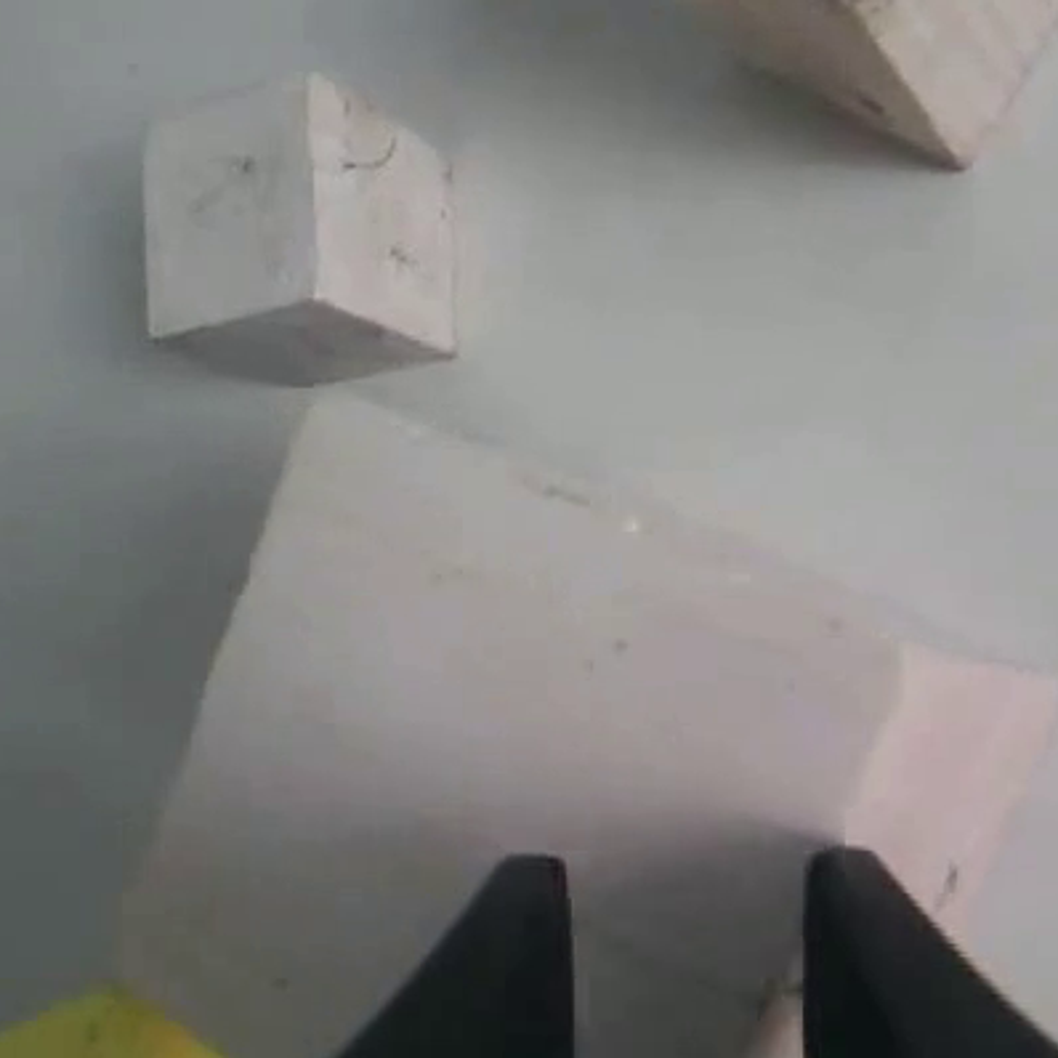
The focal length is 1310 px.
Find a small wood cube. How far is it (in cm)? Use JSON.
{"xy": [299, 237], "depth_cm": 22.1}
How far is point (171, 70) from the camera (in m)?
0.30
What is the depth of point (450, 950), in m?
0.10
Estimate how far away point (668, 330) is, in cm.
23.2
